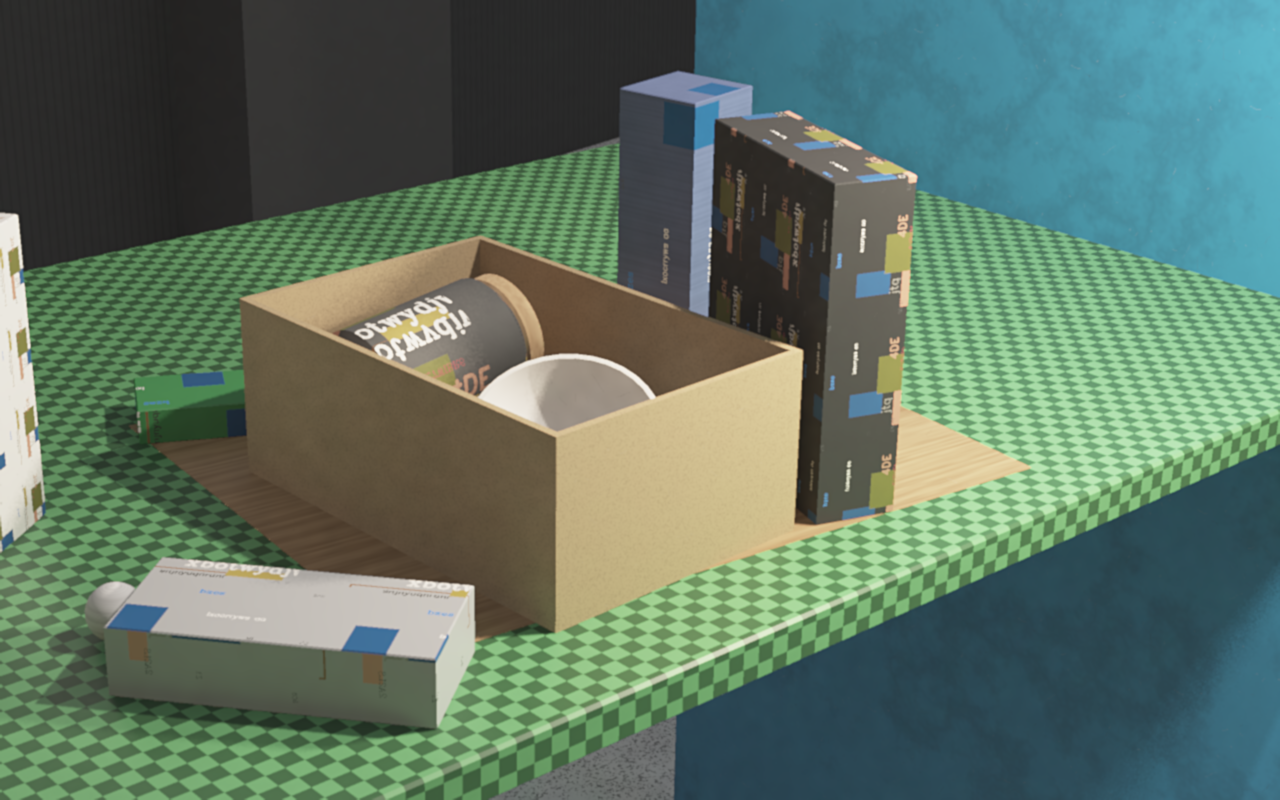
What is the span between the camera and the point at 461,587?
1156 millimetres

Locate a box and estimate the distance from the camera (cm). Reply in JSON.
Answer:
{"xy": [292, 642], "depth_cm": 109.5}

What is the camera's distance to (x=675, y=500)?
123.7 centimetres

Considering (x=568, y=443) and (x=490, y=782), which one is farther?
(x=568, y=443)

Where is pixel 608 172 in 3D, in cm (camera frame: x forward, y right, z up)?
(206.5, -3.1, 22.1)

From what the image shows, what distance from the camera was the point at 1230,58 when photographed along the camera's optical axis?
1.738m

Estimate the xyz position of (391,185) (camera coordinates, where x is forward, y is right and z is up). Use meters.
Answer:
(4.442, -0.520, 0.449)

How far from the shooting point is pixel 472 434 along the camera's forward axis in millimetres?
1206

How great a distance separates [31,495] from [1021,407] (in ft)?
2.248

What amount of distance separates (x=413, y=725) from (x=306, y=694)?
5.8 cm

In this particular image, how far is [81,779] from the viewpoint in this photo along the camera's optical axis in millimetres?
1048

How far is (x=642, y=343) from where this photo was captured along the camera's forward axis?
1377 millimetres

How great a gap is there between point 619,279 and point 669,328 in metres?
0.275

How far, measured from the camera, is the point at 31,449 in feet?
4.268

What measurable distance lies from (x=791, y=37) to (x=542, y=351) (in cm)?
81.8

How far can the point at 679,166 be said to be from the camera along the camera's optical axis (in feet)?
5.106

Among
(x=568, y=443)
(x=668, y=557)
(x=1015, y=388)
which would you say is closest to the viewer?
(x=568, y=443)

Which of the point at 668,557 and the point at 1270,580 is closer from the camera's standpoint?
the point at 668,557
